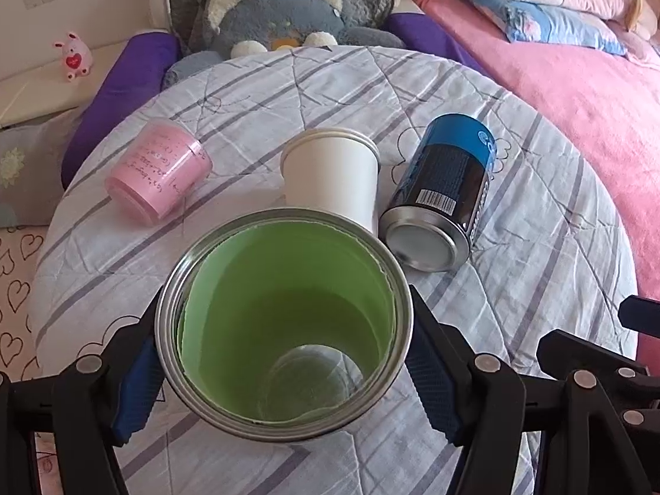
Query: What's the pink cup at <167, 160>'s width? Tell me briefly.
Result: In reality, the pink cup at <167, 160> is 76 mm wide.
